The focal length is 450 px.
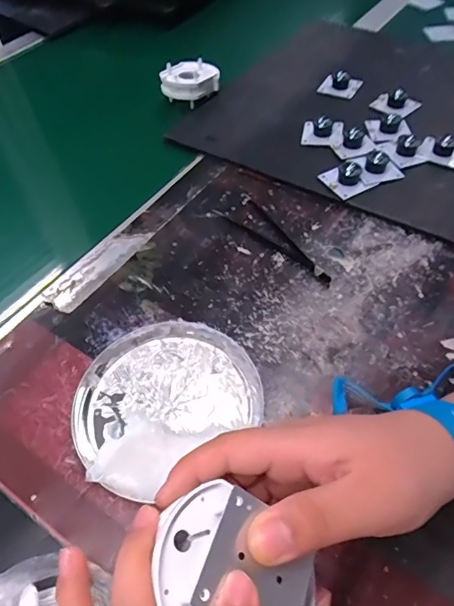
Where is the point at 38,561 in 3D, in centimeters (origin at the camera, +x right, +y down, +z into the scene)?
(-10.2, 13.9, 24.5)

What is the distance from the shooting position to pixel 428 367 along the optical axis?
1.083 feet

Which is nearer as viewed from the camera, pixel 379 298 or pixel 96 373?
pixel 96 373

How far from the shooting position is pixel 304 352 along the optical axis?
344mm

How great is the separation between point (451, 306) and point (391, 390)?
9.5 cm

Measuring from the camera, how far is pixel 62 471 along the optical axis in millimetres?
297

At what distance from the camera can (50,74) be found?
0.784m

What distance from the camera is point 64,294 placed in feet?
1.274

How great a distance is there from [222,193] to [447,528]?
33.7 cm

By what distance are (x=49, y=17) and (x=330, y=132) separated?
0.535m

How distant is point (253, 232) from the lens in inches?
16.55

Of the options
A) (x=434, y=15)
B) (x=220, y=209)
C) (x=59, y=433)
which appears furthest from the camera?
(x=434, y=15)

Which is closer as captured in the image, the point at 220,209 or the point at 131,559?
the point at 131,559

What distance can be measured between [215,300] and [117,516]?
175mm

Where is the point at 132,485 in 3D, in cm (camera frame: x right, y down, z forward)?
(-5.8, 11.1, 27.6)

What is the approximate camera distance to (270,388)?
1.078 feet

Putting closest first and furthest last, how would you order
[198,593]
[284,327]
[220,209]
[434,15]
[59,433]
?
[198,593] < [59,433] < [284,327] < [220,209] < [434,15]

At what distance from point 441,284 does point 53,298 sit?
1.072 ft

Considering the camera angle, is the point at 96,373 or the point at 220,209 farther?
the point at 220,209

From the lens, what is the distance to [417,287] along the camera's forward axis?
1.232 ft

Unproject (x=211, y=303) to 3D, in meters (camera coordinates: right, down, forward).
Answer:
(-0.013, 0.000, 0.376)

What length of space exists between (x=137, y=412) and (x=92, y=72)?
699mm

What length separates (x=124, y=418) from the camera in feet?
1.046
